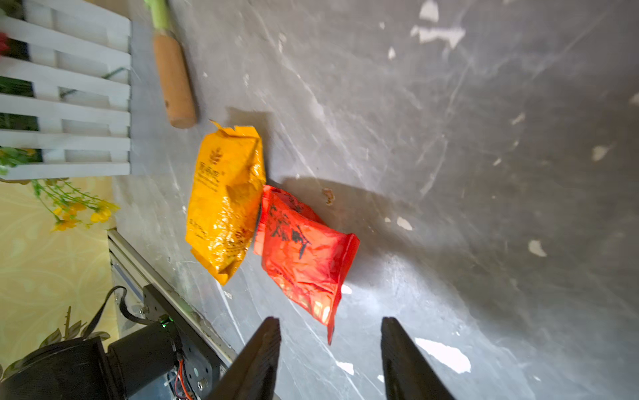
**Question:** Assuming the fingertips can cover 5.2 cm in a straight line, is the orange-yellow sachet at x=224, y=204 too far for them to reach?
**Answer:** yes

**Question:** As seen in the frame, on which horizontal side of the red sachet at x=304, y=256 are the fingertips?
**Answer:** right

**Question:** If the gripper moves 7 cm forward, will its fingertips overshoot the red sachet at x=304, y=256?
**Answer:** yes

